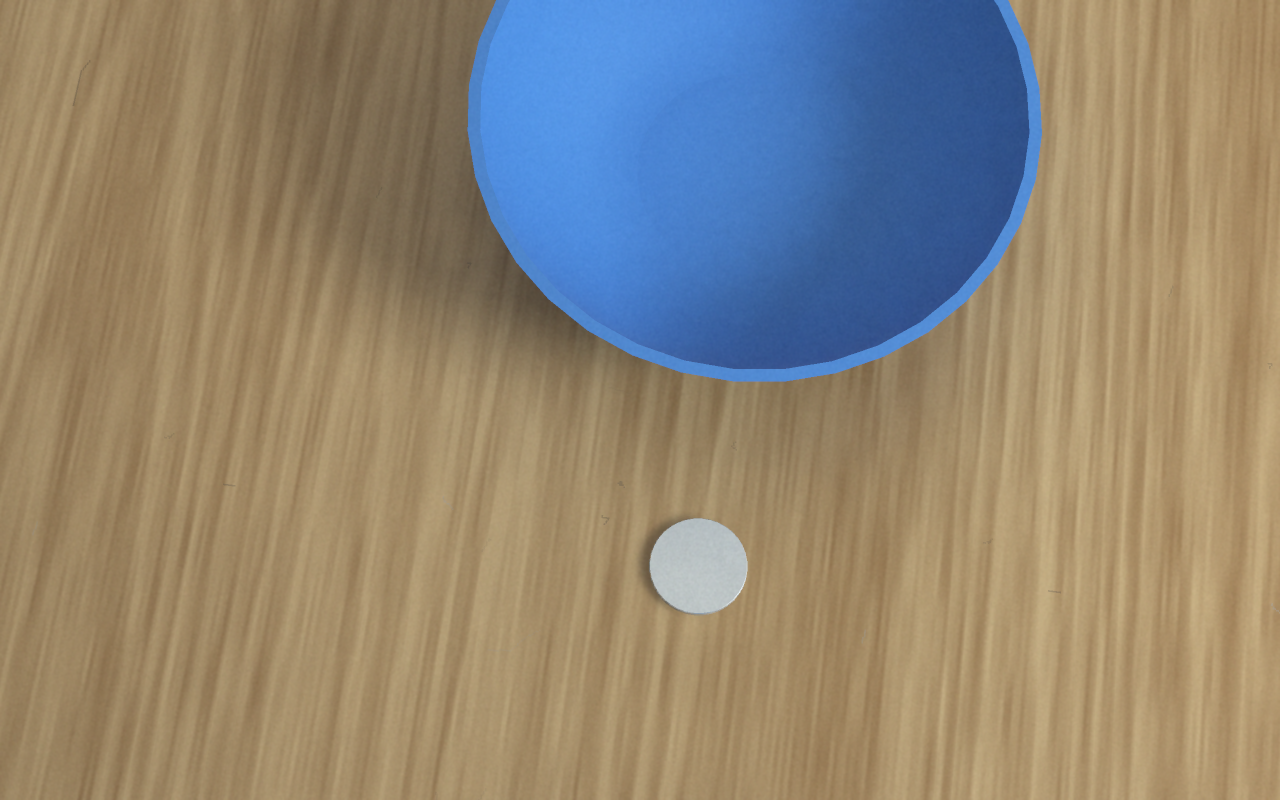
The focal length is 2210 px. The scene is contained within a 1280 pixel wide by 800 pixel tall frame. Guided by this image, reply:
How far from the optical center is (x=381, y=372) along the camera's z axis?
1.813 ft

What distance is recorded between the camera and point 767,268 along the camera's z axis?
0.56 m

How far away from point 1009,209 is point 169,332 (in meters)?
0.21

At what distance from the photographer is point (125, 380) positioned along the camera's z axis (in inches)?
21.71

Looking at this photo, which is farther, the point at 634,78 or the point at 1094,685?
the point at 634,78

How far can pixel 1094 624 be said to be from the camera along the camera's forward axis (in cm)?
53.5

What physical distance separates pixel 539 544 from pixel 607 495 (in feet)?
0.07

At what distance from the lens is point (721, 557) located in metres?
0.54

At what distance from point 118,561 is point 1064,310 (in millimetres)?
243

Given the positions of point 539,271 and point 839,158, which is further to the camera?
point 839,158

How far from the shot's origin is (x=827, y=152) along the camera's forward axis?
1.861ft

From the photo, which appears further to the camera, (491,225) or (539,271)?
(491,225)

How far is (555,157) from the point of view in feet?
1.82

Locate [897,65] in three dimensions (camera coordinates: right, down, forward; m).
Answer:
(0.066, -0.086, 0.566)

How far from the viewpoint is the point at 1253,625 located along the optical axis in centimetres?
53.5

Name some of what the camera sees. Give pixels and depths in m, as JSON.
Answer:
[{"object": "bowl", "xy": [755, 169], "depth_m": 0.566}]

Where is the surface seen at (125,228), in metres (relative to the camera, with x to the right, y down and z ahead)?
(-0.131, -0.044, 0.564)

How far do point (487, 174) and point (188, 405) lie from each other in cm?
9.7
